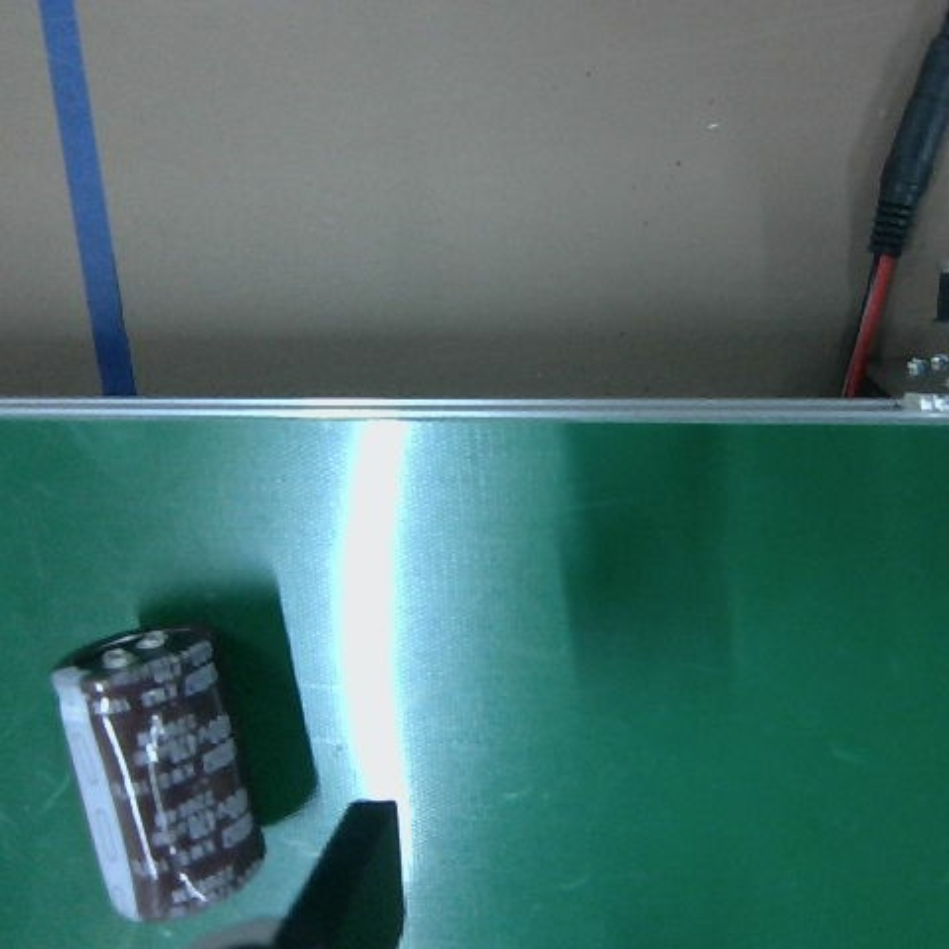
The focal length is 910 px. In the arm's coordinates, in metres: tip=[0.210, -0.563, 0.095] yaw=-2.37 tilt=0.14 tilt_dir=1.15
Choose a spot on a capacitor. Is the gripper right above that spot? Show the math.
Capacitor: at (176, 839)
Spot straight below the gripper: (682, 749)
Gap right in the picture ≈ -0.100 m
Gap up in the picture ≈ -0.016 m
Picture right, in the arm's axes = (cos(yaw), sin(yaw)) = (cos(-2.37), sin(-2.37)) = (-0.717, -0.697)
Picture up, in the arm's axes = (-sin(yaw), cos(yaw)) = (0.697, -0.717)
Move = gap right · picture right + gap up · picture up = -0.100 · (-0.717, -0.697) + (-0.016) · (0.697, -0.717) = (0.061, 0.081) m
New position = tip + move = (0.210, -0.563) + (0.061, 0.081) = (0.271, -0.482) m
Distance to move = √(0.061² + 0.081²) = 0.101 m
Lined up (within 0.02 m)? 0.101 ≥ 0.02, so no
